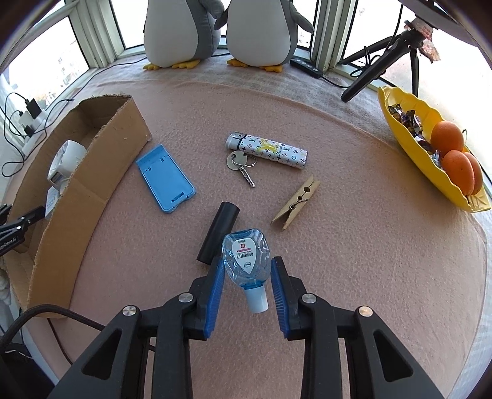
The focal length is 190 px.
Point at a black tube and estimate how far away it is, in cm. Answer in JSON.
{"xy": [220, 229], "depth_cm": 14.4}
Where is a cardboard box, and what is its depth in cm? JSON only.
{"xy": [89, 184], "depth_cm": 13.1}
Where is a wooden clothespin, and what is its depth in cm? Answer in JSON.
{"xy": [296, 202], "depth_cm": 15.2}
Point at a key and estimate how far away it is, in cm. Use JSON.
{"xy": [241, 165], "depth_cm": 17.4}
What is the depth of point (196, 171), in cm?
18.0
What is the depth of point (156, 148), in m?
0.184
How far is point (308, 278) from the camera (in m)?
0.141
